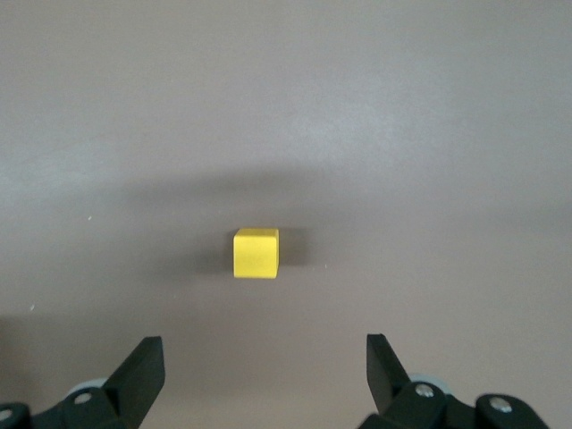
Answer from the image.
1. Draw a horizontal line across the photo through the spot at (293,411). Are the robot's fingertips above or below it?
In the photo, the robot's fingertips are above the spot at (293,411).
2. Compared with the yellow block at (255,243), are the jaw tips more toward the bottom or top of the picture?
The jaw tips are nearer the bottom of the picture than the yellow block at (255,243).
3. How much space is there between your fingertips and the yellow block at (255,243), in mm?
My estimate: 237 millimetres.
